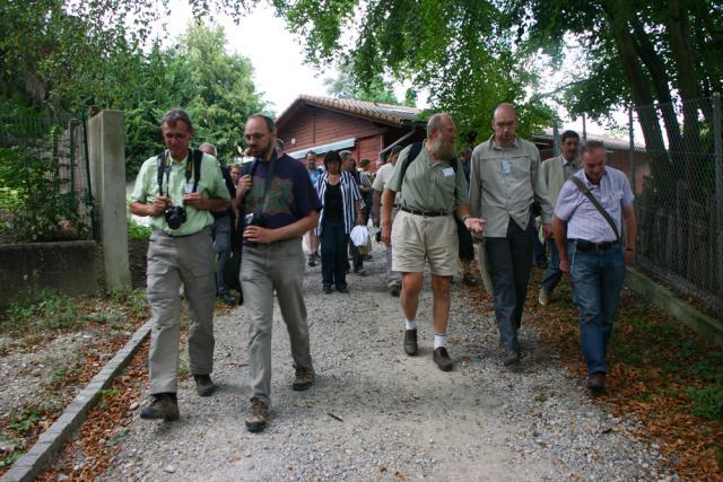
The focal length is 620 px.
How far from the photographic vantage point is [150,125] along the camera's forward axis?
2642cm

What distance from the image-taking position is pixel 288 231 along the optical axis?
14.0 feet

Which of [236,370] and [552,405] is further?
[236,370]

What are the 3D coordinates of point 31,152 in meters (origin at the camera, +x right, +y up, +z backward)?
(-4.46, 1.19, -8.31)

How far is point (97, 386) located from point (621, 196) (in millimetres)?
4434

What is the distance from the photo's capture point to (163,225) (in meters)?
4.29

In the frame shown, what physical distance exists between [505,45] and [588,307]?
7244 millimetres

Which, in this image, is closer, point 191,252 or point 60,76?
point 191,252

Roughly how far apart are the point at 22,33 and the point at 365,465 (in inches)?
341

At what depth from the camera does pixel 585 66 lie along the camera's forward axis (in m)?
14.6

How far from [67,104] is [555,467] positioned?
15.2 meters

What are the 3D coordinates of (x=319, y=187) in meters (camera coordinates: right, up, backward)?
(-0.60, 0.75, -8.74)

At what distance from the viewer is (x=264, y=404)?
4098mm

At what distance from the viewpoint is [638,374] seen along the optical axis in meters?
4.94

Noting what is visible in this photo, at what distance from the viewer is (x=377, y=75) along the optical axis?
14.1 metres

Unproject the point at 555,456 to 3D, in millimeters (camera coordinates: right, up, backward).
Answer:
(1156, -1287, -3670)

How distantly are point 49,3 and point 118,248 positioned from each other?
3636 millimetres

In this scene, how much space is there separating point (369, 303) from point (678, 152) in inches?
158

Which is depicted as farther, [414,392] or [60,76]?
[60,76]

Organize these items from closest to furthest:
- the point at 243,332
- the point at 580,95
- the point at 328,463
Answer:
the point at 328,463, the point at 243,332, the point at 580,95

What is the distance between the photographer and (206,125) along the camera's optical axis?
1406 inches

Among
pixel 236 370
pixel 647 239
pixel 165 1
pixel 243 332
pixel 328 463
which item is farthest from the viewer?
pixel 165 1

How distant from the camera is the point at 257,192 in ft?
14.2
